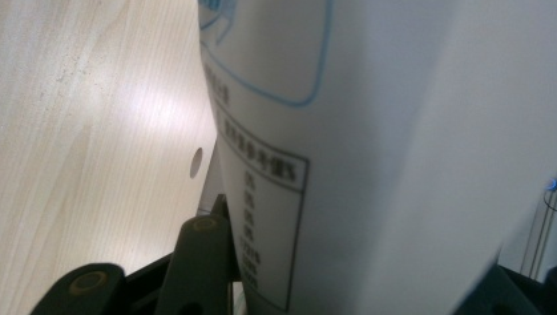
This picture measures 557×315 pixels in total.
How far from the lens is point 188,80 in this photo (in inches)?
12.55

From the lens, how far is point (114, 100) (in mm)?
197

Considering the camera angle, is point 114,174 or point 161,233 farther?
point 161,233

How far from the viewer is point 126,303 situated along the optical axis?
65mm

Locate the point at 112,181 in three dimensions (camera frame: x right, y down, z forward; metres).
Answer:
(-0.123, 0.018, 0.213)

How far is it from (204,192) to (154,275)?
423 millimetres

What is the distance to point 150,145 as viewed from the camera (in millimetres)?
263

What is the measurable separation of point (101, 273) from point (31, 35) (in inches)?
4.87

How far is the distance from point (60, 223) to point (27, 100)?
7.6 centimetres

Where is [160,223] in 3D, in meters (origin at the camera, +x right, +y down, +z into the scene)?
(-0.132, 0.074, 0.322)

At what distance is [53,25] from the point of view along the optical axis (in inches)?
5.41

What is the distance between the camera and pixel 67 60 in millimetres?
150

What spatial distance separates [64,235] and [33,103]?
0.084 meters

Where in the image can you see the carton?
(370,158)

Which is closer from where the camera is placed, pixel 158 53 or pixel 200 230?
pixel 200 230

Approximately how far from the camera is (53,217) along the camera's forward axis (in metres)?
0.162

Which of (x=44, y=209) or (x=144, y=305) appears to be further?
(x=44, y=209)

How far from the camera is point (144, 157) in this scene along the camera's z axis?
255 mm
